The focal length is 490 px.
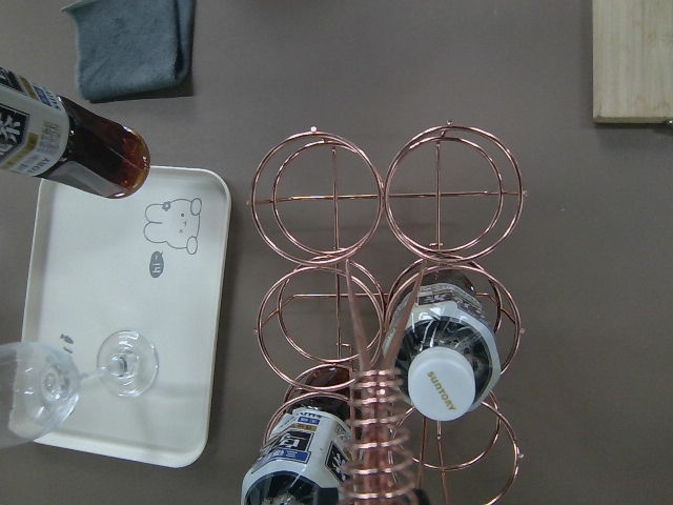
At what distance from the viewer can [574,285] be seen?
448 millimetres

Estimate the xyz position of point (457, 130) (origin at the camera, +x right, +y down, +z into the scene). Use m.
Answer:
(0.117, -0.120, 0.473)

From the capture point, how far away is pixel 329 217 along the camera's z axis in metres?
0.492

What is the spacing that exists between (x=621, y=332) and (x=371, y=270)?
233 mm

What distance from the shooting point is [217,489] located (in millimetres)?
494

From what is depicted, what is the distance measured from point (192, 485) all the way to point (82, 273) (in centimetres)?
25.3

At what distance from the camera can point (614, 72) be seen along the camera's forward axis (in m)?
0.444

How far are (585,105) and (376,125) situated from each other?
0.638 feet

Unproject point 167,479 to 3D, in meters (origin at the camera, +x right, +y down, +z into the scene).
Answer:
(-0.174, 0.231, 0.503)

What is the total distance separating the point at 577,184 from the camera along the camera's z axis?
0.453m

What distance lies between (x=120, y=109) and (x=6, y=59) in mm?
164

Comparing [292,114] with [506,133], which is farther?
[292,114]

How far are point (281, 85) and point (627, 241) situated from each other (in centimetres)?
36.6

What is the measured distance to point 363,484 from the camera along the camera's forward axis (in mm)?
180

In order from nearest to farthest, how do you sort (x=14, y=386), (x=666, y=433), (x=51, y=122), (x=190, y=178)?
(x=51, y=122) < (x=14, y=386) < (x=666, y=433) < (x=190, y=178)

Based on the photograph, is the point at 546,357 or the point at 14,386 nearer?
the point at 14,386

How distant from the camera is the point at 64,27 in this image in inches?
21.80

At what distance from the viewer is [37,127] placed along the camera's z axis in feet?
0.952

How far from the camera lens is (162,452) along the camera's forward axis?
50.1 centimetres

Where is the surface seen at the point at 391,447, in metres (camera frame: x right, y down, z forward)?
(0.021, 0.075, 0.190)

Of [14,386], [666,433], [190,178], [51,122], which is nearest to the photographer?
[51,122]

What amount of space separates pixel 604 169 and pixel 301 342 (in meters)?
0.329

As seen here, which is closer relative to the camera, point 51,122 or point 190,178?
point 51,122
